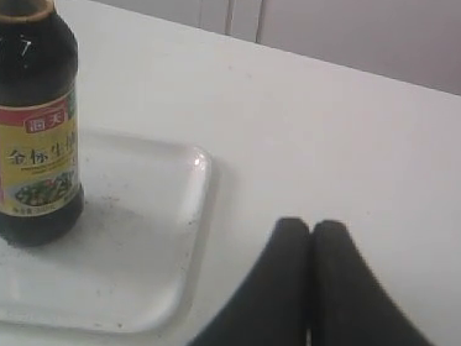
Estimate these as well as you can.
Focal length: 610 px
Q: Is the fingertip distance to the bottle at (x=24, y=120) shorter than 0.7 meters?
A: yes
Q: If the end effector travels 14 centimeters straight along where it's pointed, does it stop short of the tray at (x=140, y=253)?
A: yes
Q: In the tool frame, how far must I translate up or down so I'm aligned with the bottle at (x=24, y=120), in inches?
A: Move 2.8 inches down.
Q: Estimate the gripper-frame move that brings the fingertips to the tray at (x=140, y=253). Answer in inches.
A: Go 4.9 inches left, 7.7 inches down and 11.6 inches forward.
